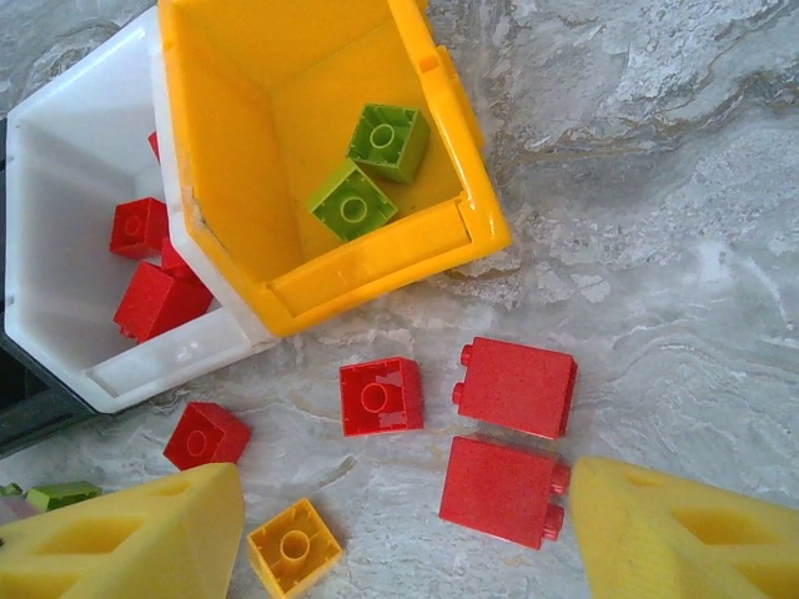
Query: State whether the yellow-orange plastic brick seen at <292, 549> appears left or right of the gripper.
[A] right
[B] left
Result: [B] left
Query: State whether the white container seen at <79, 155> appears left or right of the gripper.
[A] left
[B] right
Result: [A] left
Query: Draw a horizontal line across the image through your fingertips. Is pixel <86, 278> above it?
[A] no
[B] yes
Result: [B] yes
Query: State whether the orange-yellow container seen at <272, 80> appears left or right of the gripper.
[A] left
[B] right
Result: [A] left
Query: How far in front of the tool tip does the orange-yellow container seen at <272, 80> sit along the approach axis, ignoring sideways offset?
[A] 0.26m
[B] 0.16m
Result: [A] 0.26m
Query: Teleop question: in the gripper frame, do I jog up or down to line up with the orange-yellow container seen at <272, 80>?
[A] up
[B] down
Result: [A] up
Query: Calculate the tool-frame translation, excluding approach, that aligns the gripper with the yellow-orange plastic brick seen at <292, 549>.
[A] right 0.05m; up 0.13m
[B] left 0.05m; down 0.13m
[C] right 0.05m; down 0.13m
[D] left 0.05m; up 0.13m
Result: [B] left 0.05m; down 0.13m
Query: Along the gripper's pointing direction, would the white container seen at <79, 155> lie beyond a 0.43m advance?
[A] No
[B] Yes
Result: [A] No
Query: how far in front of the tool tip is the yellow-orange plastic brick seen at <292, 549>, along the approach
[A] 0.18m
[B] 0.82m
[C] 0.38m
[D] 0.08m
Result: [D] 0.08m
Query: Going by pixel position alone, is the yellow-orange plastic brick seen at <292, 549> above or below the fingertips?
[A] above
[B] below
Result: [B] below
